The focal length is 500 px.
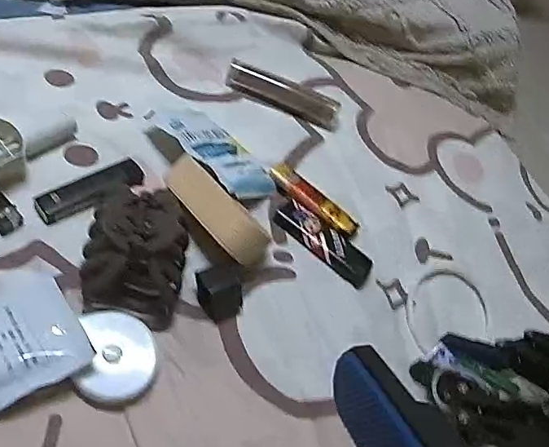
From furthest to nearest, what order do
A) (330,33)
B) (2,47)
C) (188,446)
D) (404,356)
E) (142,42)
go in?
(330,33), (142,42), (2,47), (404,356), (188,446)

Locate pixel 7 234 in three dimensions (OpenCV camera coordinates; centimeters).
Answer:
(-16.8, 0.8, 28.5)

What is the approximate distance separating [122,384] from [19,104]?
9.37 inches

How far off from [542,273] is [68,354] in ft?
1.347

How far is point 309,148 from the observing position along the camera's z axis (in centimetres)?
42.5

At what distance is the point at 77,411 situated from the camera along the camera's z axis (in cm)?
23.8

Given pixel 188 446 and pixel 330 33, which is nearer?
pixel 188 446

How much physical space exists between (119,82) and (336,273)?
232 millimetres

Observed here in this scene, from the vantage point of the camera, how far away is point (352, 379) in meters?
0.110

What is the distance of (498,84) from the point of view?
567mm

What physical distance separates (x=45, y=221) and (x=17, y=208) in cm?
2.2

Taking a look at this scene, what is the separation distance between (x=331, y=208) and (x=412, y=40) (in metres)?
0.268

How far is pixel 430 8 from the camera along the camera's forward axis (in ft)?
1.703

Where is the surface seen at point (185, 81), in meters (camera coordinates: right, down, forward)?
(-0.074, -0.123, 0.421)

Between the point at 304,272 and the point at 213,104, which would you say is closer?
the point at 304,272

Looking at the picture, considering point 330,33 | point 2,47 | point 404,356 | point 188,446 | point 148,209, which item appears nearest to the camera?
point 188,446

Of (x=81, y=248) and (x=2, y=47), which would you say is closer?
(x=81, y=248)

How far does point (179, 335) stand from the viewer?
0.286 metres

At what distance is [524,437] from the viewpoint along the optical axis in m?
0.243

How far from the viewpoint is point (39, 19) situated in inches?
15.32

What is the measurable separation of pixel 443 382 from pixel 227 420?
0.471ft

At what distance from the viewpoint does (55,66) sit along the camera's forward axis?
0.378 metres

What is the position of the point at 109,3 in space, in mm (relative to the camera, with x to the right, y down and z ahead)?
(-156, -224, 452)
